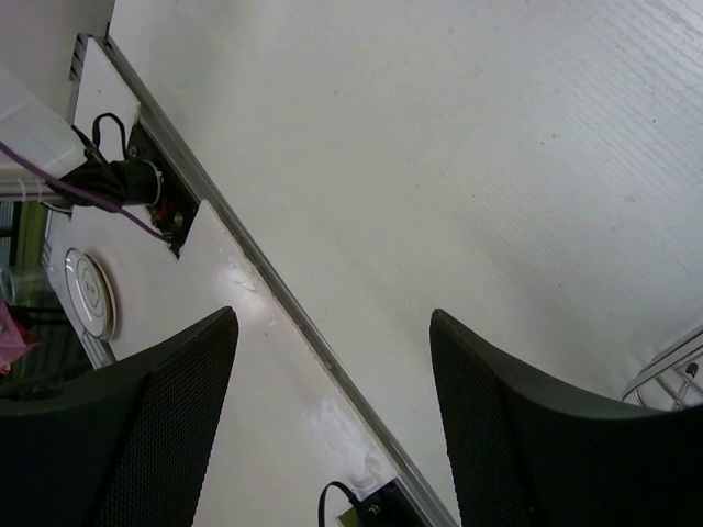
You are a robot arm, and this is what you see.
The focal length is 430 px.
<question>What's the range from the camera to the surface at column 422, row 321?</question>
<answer>15.3 inches</answer>
<question>What's the range from the camera to the surface at column 305, row 153?</question>
<answer>17.5 inches</answer>
<question>What's the range from the camera to the surface at column 550, row 174?</question>
<answer>11.9 inches</answer>
<question>What's the range from the camera to the surface at column 49, row 270?</question>
<answer>39.4 inches</answer>
<question>What's the range from the camera to the surface at column 443, row 437?</question>
<answer>15.5 inches</answer>
<question>What's the range from the camera to the surface at column 587, row 275?</question>
<answer>11.7 inches</answer>
